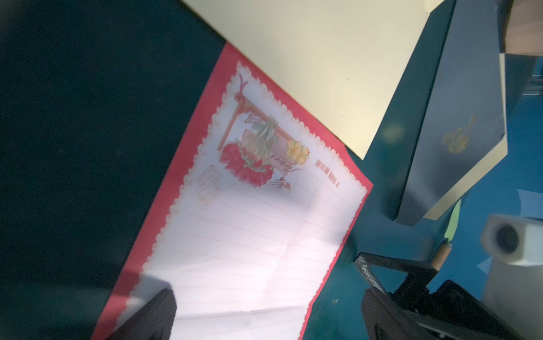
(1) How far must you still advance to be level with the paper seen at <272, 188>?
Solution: approx. 4 cm
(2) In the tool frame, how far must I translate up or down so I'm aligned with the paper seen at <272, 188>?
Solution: 3 cm up
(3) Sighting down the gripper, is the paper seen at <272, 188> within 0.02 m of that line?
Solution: no
